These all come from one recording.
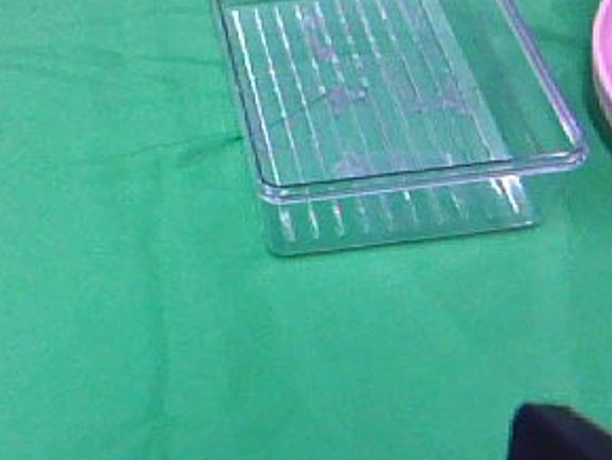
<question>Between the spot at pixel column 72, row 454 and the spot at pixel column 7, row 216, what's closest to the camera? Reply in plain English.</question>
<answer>The spot at pixel column 72, row 454 is nearer.</answer>
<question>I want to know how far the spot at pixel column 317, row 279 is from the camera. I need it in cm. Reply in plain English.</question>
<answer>It's roughly 44.6 centimeters from the lens.</answer>
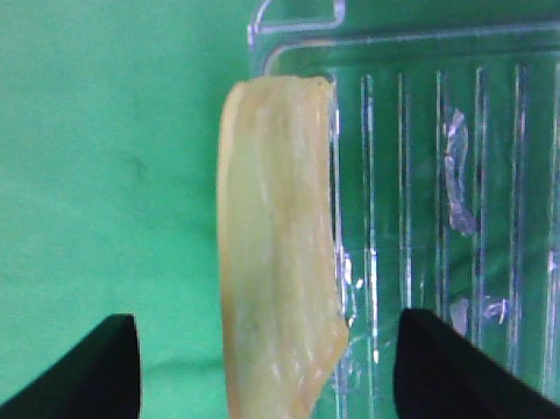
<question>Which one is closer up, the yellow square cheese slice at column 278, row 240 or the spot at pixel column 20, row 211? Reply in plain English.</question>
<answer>The yellow square cheese slice at column 278, row 240 is in front.</answer>
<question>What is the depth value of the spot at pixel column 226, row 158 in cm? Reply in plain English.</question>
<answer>Looks like 10.7 centimeters.</answer>
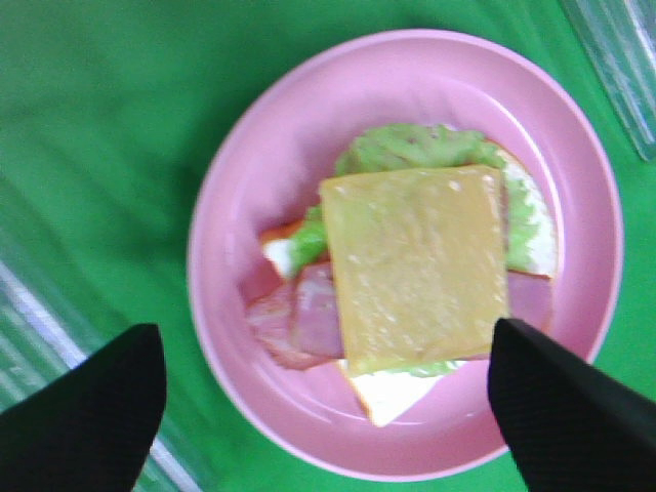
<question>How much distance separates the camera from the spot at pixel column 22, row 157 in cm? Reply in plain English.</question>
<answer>Around 21.3 centimeters.</answer>
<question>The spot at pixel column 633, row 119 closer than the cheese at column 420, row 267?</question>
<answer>nope</answer>
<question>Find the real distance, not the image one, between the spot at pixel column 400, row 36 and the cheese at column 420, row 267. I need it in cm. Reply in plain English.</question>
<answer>About 9.9 centimeters apart.</answer>
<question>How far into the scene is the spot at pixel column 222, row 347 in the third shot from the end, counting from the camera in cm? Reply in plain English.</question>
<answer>Roughly 42.2 centimeters.</answer>
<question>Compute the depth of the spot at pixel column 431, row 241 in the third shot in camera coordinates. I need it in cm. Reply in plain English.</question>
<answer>About 22.7 centimeters from the camera.</answer>
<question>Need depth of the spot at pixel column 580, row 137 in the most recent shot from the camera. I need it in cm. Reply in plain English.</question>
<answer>I'd say 24.3 centimeters.</answer>
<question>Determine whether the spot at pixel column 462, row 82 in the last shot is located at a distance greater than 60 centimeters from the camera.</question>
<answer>nope</answer>
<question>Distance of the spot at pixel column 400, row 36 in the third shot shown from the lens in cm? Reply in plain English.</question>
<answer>Around 20.8 centimeters.</answer>
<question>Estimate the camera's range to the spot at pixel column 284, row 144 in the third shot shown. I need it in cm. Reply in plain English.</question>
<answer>22.7 centimeters from the camera.</answer>
